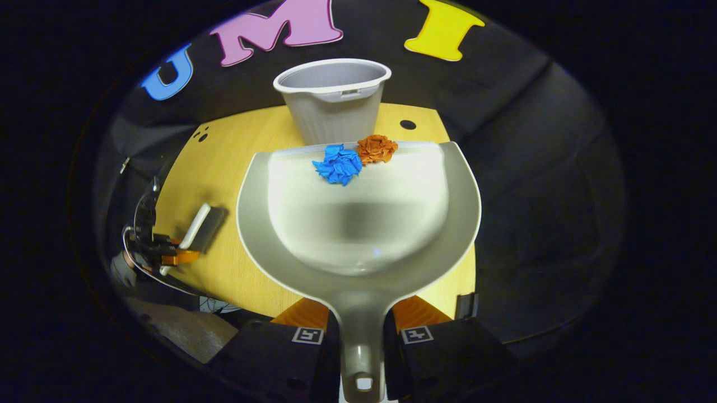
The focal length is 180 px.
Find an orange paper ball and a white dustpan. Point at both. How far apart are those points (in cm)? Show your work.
Orange paper ball: at (377, 148), depth ≈ 17.3 cm
White dustpan: at (358, 235), depth ≈ 16.3 cm
Gap in the image plane ≈ 9.9 cm
Depth gap = 17.3 - 16.3 = 1.0 cm
Distance = sqrt(gap in the image plane^2 + depth gap^2) = sqrt(9.9^2 + 1.0^2) = 10.0 cm
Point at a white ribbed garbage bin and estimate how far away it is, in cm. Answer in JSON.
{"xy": [334, 101], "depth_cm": 22.9}
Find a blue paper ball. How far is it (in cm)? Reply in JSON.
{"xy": [339, 164], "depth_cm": 17.4}
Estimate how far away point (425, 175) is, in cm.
17.3
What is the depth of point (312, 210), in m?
0.173
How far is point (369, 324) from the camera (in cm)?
8.5
